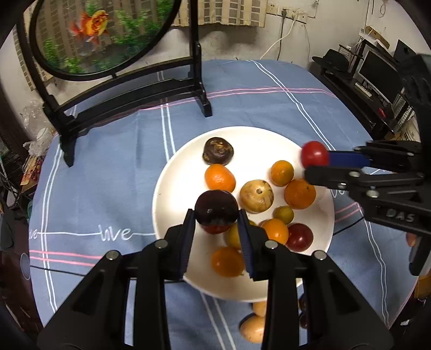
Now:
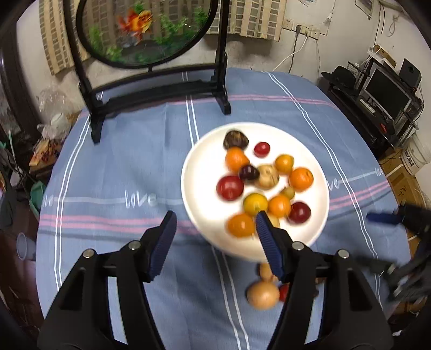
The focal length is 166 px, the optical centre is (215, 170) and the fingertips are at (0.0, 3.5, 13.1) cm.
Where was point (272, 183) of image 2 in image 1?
[264, 205]
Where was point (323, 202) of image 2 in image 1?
[327, 219]
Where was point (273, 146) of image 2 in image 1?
[264, 153]
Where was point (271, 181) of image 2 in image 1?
[263, 203]
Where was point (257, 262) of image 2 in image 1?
[250, 301]
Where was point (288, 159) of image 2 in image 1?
[285, 166]
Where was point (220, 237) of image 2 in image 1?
[205, 277]
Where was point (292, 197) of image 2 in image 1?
[290, 219]
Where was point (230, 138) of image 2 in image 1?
[210, 149]
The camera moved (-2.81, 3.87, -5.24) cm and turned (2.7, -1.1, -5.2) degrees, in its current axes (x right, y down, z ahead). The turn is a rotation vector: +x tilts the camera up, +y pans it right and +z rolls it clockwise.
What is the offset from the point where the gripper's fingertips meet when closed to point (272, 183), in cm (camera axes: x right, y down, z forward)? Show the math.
Match in image 1: (264, 205)
Lens distortion: small
With the camera's turn undone = (264, 205) rotated by (-2.7, 1.1, 5.2) degrees = (264, 218)
Shift in y = 218 - 183 = 35 px
Pixels from centre = 218 - 170 = 48 px
Depth = (focal length * move down - pixels from centre * move ahead) / shift = (166 * 3.87 - 48 * (-5.24)) / 35 = (642.42 - (-251.52)) / 35 = 893.94 / 35 = 25.5 cm
Right of the camera ~ 9.2 cm
Down from the camera ~ 2.0 cm
From the fingertips = (right, down, depth) - fingertips = (9.2, 2.0, 25.5) - (0.0, 3.5, 13.1) = (9.2, -1.5, 12.4) cm
Would the fingertips close on that exact spot? no
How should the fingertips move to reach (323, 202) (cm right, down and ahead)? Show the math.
Match in image 1: (327, 219)
Lens distortion: too large to triangulate
Depth by eye ~ 24.0 cm
Right of the camera ~ 18.8 cm
Down from the camera ~ 5.5 cm
From the fingertips = (right, down, depth) - fingertips = (18.8, 5.5, 24.0) - (0.0, 3.5, 13.1) = (18.8, 2.0, 10.9) cm
Would the fingertips close on that exact spot? no
